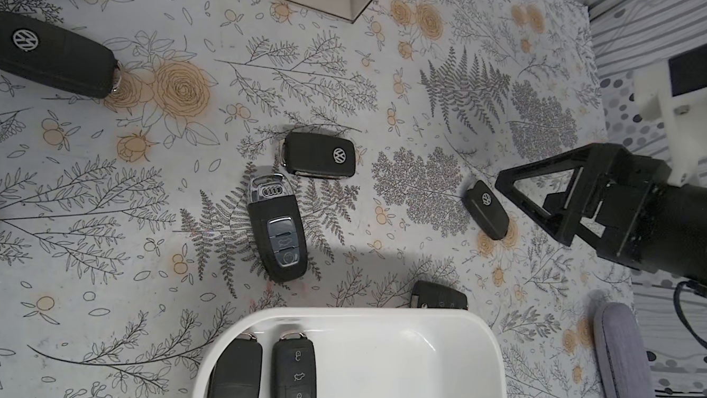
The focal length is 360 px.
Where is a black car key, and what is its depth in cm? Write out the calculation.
Location: (35, 50)
Endpoints: (43, 83), (61, 28)
Size in the image = √((61 − 43)² + (83 − 28)²) = 58 px
Real size ≈ 3.5 cm
Distance = focal length × real size ÷ size in the image = 360 × 3.5 ÷ 58 = 21.7 cm
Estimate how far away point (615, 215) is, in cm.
24.3
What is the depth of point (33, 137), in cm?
22.4
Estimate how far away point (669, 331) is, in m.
0.571
